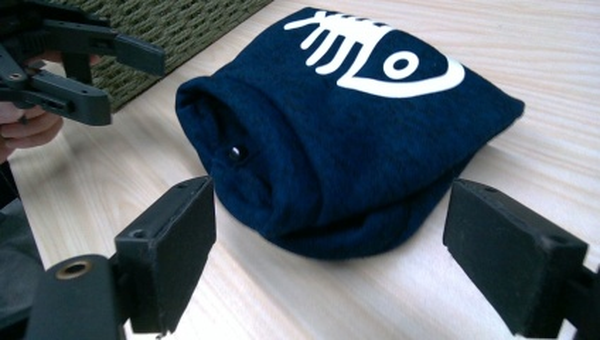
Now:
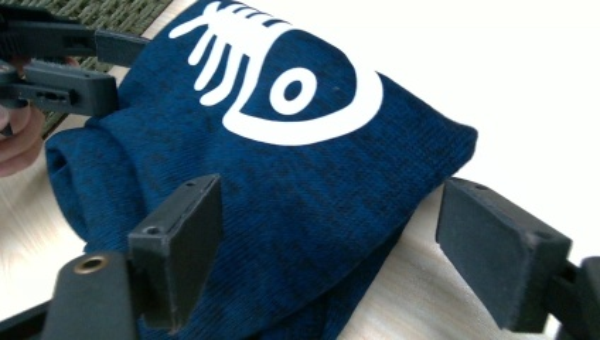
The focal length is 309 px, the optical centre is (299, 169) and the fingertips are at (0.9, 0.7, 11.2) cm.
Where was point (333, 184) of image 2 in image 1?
[432, 118]
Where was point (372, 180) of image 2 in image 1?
[460, 117]
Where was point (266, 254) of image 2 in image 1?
[380, 158]
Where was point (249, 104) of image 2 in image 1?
[361, 72]
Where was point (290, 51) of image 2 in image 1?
[398, 41]
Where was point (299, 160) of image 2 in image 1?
[405, 105]
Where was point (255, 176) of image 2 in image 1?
[369, 114]
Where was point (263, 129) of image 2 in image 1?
[376, 86]
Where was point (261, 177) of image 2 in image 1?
[373, 115]
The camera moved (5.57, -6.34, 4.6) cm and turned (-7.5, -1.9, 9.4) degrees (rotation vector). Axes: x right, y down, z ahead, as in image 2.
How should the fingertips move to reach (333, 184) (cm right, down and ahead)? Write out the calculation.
Same point in image 1: (432, 118)
Lens distortion: small
Without the rotation = (432, 118) rotated by (7.5, 1.9, -9.4) degrees = (435, 51)
Parallax in y = 51 - 184 = -133 px
Pixels from centre = 51 - 169 = -118 px
Depth = (focal length * move down - pixels from centre * move ahead) / parallax = (309 * (-6.34) - (-118) * 4.6) / (-133) = (-1959.06 - (-542.8)) / (-133) = -1416.26 / (-133) = 10.6 cm
Right of the camera = (x - centre x) * depth / focal length = (333 - 299) * 10.6 / 309 = 1.2 cm
Down from the camera = (y - centre y) * depth / focal length = (184 - 169) * 10.6 / 309 = 0.5 cm
From the fingertips = (right, down, depth) - fingertips = (1.2, 0.5, 10.6) - (0.9, 0.7, 11.2) = (0.3, -0.2, -0.6) cm
Between the fingers? yes
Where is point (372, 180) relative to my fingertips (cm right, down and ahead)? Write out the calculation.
Same point in image 1: (460, 117)
Lens distortion: small
Without the rotation = (460, 117) rotated by (7.5, 1.9, -9.4) degrees = (465, 45)
Parallax in y = 45 - 180 = -135 px
Pixels from centre = 45 - 169 = -124 px
Depth = (focal length * move down - pixels from centre * move ahead) / parallax = (309 * (-6.34) - (-124) * 4.6) / (-135) = (-1959.06 - (-570.4)) / (-135) = -1388.66 / (-135) = 10.3 cm
Right of the camera = (x - centre x) * depth / focal length = (372 - 299) * 10.3 / 309 = 2.4 cm
Down from the camera = (y - centre y) * depth / focal length = (180 - 169) * 10.3 / 309 = 0.4 cm
From the fingertips = (right, down, depth) - fingertips = (2.4, 0.4, 10.3) - (0.9, 0.7, 11.2) = (1.5, -0.3, -0.9) cm
Between the fingers? yes
